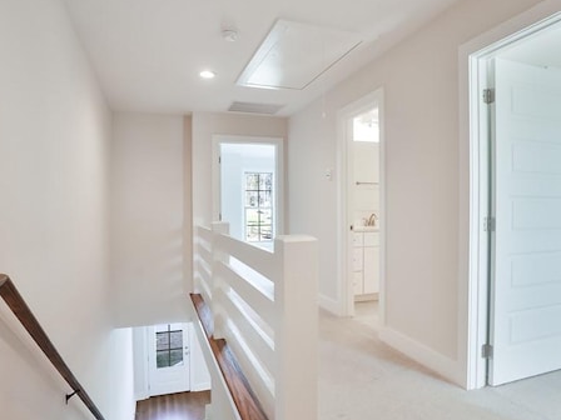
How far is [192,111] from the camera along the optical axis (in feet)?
16.1

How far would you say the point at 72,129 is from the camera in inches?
103

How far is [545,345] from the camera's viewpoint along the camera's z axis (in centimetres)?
231

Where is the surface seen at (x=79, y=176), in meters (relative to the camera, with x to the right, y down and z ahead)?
(-1.44, -0.24, 2.87)

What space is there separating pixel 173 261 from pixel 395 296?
10.7ft

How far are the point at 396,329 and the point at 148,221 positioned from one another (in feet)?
11.6

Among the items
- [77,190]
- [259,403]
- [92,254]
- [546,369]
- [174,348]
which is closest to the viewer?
[259,403]

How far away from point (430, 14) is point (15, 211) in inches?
95.4

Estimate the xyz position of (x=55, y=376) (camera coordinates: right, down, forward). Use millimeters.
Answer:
(-1125, 845, 1990)

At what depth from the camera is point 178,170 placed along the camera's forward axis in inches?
205

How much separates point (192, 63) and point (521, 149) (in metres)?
2.57

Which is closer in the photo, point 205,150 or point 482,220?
point 482,220

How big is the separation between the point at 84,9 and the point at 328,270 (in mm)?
2962

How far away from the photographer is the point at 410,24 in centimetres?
243

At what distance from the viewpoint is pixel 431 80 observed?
95.7 inches

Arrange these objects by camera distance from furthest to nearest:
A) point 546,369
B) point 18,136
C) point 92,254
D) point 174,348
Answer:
point 174,348 > point 92,254 > point 546,369 > point 18,136

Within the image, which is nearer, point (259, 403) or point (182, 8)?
point (259, 403)

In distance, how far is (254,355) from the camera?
209 cm

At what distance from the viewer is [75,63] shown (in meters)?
2.71

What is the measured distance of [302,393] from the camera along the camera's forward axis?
4.52ft

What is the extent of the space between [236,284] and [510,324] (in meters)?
1.68

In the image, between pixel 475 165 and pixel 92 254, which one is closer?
pixel 475 165

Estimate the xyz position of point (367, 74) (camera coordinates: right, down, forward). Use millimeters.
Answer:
(745, -1149, 3187)
